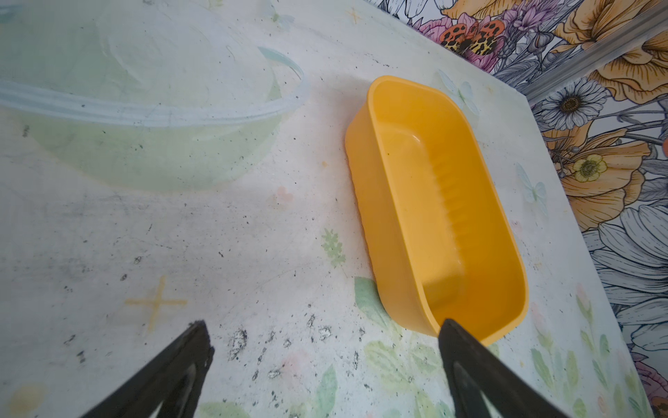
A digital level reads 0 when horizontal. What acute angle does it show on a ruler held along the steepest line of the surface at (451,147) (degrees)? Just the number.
87
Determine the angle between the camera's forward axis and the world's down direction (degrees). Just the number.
34
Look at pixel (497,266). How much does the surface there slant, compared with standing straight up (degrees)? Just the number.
1
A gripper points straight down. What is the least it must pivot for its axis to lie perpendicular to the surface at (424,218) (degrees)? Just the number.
1
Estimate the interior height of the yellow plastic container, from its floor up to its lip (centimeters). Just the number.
6.5
